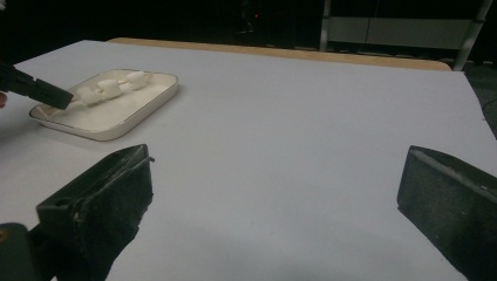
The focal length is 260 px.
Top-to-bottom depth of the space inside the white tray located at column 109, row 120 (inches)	0.7 in
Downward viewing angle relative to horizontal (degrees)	38°
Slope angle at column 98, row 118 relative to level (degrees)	0°
